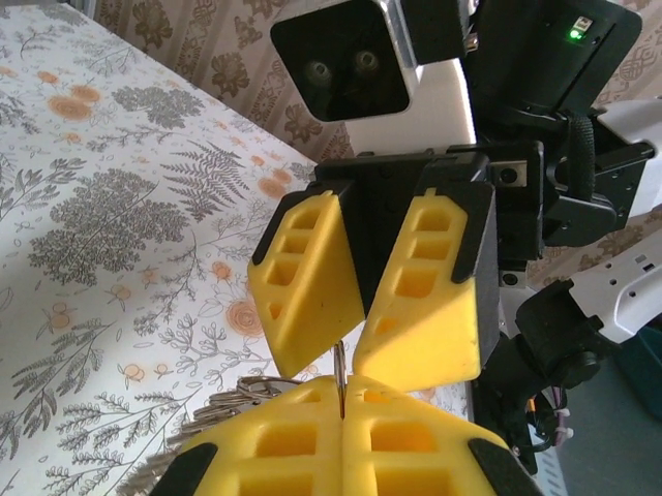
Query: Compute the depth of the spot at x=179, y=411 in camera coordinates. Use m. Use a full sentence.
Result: The camera sees the spot at x=179, y=411 at a depth of 0.278 m.
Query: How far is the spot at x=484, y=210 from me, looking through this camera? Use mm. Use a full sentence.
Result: The distance between the lens and the spot at x=484, y=210 is 116 mm.
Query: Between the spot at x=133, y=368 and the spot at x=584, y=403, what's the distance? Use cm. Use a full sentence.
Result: The direct distance between the spot at x=133, y=368 and the spot at x=584, y=403 works out to 57.6 cm.
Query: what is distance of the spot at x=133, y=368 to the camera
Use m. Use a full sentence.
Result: The camera sees the spot at x=133, y=368 at a depth of 0.282 m.
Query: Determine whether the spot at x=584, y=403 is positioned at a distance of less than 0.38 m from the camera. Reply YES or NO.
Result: NO
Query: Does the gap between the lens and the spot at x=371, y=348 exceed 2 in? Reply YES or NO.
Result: YES
